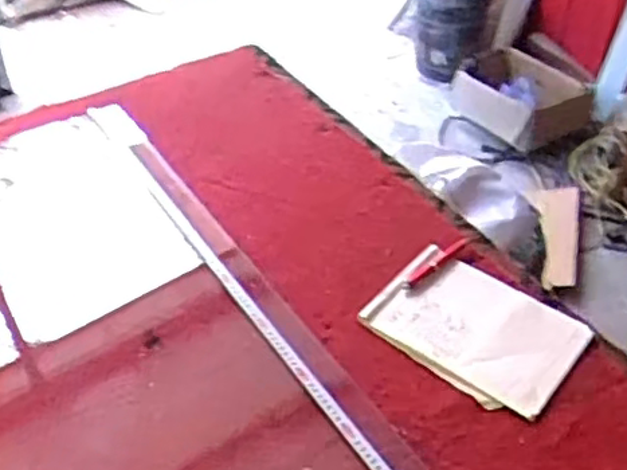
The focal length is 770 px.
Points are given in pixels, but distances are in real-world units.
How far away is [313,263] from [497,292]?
270 mm

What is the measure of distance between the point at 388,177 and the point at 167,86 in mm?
471

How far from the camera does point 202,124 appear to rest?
1368mm

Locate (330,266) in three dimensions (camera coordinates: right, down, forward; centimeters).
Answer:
(2.6, 4.6, 112.7)

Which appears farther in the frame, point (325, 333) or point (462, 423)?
point (325, 333)

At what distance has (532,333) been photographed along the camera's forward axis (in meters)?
1.01

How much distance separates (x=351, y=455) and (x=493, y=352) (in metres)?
0.24

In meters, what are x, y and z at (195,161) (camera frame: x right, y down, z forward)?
(-0.198, -0.123, 1.300)

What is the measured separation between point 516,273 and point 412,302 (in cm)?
17.9

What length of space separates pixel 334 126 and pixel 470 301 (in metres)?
0.48

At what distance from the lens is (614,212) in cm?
267.3

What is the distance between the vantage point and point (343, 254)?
115.0 cm

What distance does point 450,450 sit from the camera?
89.2 cm

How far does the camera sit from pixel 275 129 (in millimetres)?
1386

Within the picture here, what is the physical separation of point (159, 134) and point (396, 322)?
0.55m

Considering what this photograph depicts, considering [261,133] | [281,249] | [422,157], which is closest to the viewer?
[281,249]

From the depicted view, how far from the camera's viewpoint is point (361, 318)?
103.9 centimetres

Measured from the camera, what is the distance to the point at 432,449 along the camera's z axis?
2.936 ft

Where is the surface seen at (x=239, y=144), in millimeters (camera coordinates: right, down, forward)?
(-128, -157, 1336)

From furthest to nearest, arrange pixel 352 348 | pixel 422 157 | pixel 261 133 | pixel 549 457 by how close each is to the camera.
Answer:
1. pixel 422 157
2. pixel 261 133
3. pixel 352 348
4. pixel 549 457

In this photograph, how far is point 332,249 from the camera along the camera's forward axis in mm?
1157

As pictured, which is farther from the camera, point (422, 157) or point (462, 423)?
point (422, 157)

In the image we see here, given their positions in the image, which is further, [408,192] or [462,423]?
[408,192]
